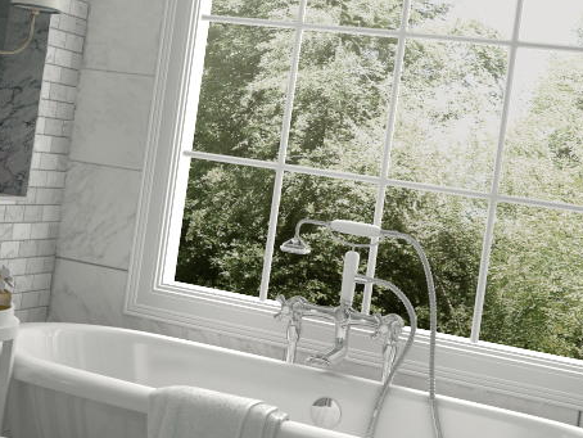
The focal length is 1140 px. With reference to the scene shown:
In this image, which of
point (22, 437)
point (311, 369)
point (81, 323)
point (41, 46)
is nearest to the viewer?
point (22, 437)

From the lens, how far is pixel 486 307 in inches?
355

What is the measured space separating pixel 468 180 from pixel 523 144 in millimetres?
497

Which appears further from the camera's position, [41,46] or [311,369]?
[41,46]

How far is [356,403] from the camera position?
377 cm

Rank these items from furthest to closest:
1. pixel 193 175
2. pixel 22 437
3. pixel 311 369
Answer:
pixel 193 175
pixel 311 369
pixel 22 437

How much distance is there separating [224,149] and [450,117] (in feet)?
6.27

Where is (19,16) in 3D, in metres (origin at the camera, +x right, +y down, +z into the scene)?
(-1.02, -0.76, 4.17)

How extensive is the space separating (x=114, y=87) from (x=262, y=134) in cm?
524

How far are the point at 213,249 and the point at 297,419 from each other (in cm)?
595

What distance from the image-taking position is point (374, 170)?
9280 millimetres

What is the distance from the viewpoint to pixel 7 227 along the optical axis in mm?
4070

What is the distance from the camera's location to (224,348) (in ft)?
13.0

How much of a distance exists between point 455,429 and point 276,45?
246 inches

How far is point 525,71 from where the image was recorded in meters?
8.91

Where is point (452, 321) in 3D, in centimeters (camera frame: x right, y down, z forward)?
(123, 79, 911)

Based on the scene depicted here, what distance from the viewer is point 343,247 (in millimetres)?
9371

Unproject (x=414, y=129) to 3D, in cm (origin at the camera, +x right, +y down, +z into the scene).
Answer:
(96, -72, 918)

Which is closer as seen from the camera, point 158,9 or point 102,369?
point 102,369

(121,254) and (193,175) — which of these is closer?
(121,254)

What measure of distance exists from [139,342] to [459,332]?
17.8 ft

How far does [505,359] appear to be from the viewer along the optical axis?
154 inches

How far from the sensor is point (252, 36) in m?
9.59
